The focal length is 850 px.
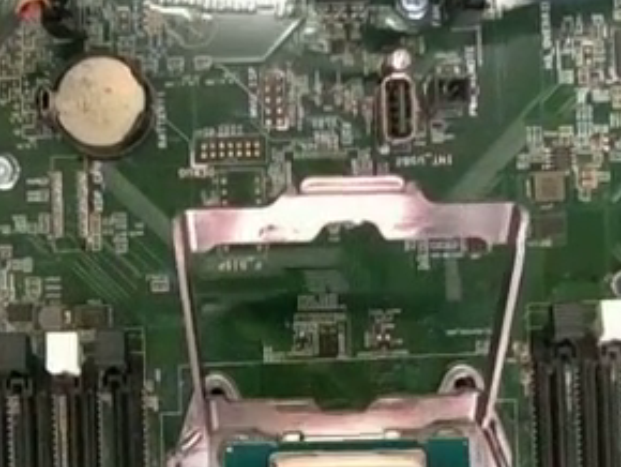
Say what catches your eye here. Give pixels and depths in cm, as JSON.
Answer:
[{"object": "cpu cover", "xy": [350, 206], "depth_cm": 19.1}]

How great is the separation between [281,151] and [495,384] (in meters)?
0.07

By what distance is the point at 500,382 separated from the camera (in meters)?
0.19

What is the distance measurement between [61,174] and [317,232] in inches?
2.34

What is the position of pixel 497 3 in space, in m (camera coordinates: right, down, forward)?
(0.043, -0.053, 0.195)

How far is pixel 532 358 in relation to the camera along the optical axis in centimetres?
19.0

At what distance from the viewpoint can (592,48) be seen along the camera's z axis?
19.5 cm

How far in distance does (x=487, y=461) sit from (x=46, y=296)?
0.344ft

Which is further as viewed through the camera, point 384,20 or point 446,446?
point 384,20

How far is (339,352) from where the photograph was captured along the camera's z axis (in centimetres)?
19.1

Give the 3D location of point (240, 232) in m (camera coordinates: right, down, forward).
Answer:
(-0.015, 0.000, 0.190)

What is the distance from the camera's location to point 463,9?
0.19 m

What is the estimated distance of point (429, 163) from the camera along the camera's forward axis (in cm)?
19.3

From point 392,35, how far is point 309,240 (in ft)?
0.17

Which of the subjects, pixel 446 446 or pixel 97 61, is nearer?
pixel 446 446

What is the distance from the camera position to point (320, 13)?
0.637 ft

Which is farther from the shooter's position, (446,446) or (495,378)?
(495,378)

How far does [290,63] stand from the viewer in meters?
0.19
